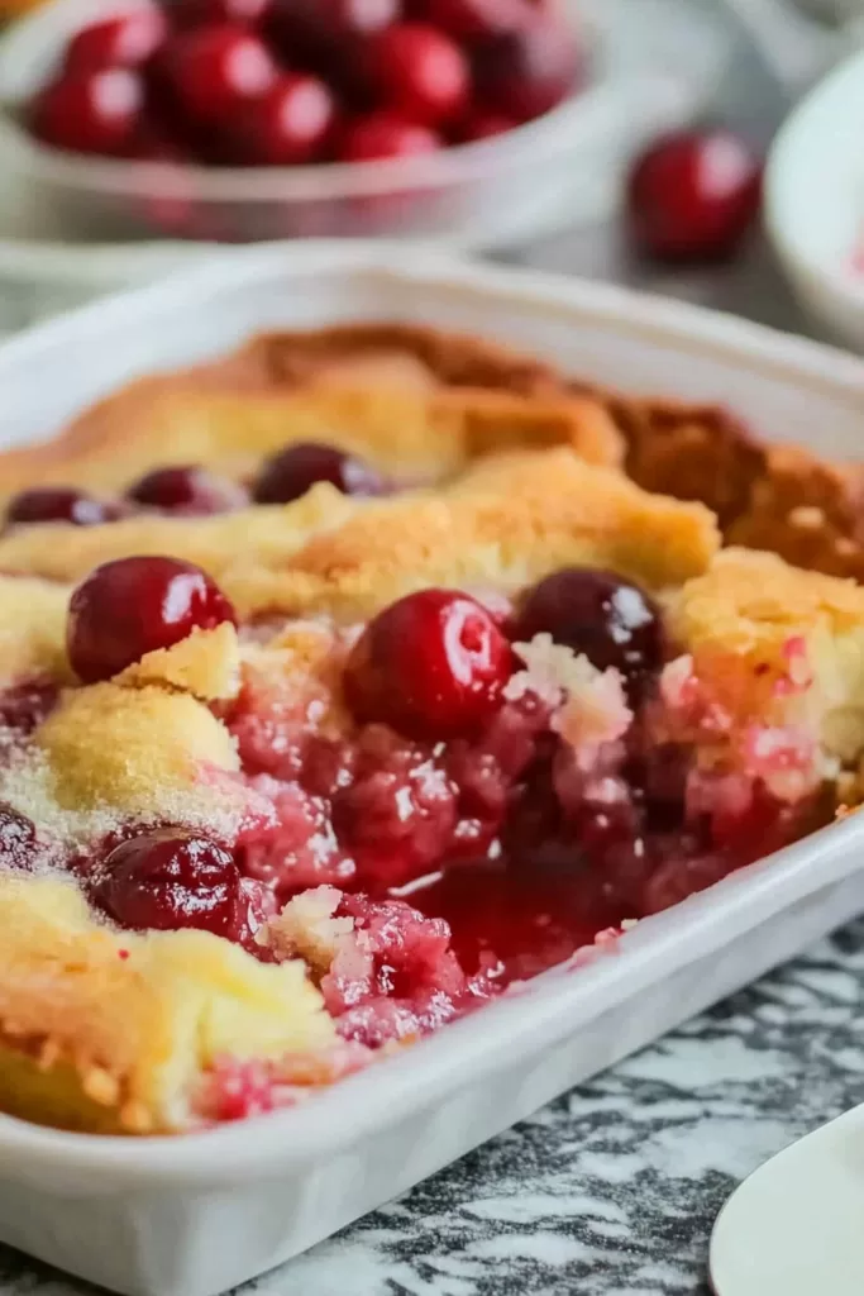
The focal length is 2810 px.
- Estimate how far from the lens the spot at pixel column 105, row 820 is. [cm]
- 29.7 cm, roughly.
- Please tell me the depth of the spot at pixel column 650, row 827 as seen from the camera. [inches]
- Approximately 12.8 in.
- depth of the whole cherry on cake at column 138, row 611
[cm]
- Looks like 31.5 cm.
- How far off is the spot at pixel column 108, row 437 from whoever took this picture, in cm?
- 37.9 cm or so.
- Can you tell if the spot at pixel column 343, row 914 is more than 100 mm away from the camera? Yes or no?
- yes
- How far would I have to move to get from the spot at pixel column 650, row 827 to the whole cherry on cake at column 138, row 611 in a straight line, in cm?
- Roughly 6.4 cm.
